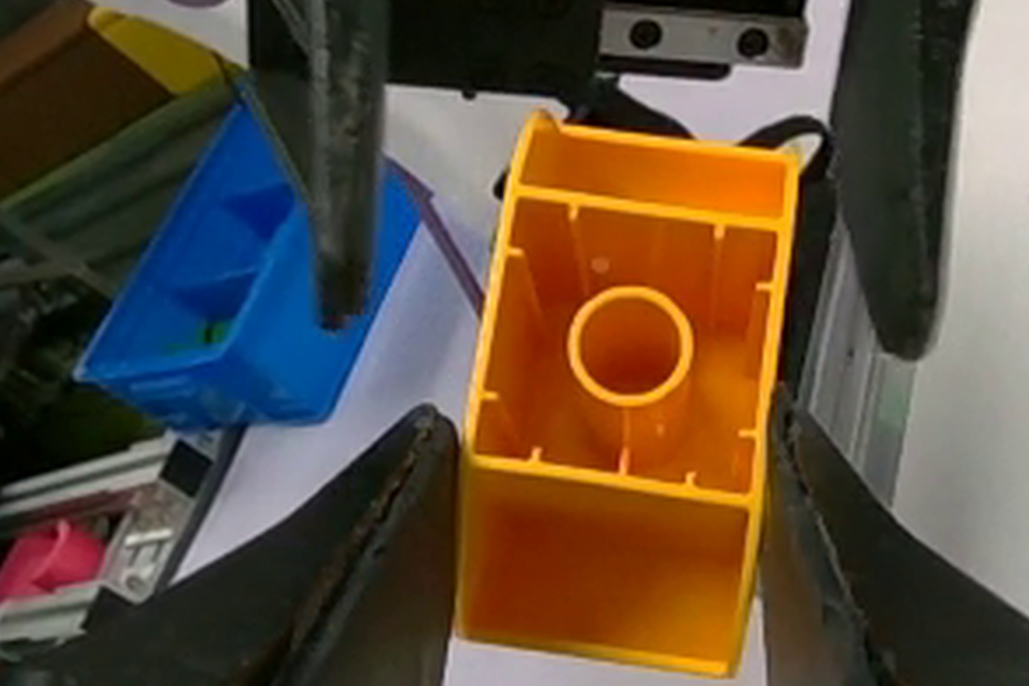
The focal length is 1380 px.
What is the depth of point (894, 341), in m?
0.191
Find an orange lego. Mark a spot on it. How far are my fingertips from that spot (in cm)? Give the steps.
Where the fingertips would meet: at (614, 433), depth ≈ 14.9 cm
Orange lego: at (628, 348), depth ≈ 15.0 cm
Ahead = object depth - fingertip depth = 15.0 - 14.9 = 0.1 cm
Right of the fingertips ≈ 0.1 cm
Down from the fingertips ≈ -0.9 cm
Total distance = √(ahead² + right² + down²) = √(0.1² + 0.1² + (-0.9)²) = 0.9 cm
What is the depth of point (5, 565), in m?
1.138
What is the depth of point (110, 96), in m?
3.729
